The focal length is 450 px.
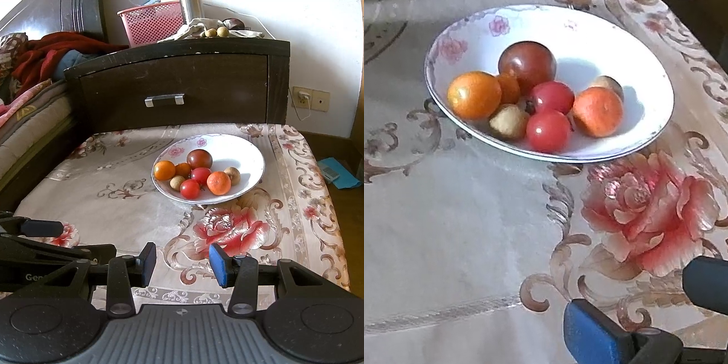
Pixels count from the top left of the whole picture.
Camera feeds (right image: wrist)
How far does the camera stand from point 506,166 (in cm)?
30.4

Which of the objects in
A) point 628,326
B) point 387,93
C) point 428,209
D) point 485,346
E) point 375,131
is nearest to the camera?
point 485,346

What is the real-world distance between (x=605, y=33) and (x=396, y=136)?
0.648ft

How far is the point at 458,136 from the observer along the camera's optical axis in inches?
12.39

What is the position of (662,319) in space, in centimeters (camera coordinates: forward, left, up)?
(24.8, -7.0, -7.8)

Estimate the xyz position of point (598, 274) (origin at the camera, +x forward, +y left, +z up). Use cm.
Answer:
(26.2, -3.2, -5.4)

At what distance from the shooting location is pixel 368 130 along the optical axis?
0.305m

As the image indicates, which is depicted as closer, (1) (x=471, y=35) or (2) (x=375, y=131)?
(2) (x=375, y=131)

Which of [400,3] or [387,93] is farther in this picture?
[400,3]

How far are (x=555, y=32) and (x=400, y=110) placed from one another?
0.155m

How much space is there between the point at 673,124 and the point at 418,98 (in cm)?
20.4

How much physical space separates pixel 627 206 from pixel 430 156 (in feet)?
0.448

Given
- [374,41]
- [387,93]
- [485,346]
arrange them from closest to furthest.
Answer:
[485,346] < [387,93] < [374,41]

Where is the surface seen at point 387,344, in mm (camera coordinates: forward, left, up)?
(212, 80, -85)

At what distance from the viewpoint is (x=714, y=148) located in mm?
346

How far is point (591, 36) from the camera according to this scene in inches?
14.92

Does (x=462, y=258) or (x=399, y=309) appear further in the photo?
(x=462, y=258)

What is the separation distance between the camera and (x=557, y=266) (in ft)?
0.856

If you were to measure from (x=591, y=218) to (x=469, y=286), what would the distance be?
0.090 m

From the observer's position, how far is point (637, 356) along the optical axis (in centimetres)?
9.6

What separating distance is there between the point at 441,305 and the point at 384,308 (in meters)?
0.031

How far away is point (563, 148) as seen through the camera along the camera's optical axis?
298mm

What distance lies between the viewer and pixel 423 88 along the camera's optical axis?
344 mm
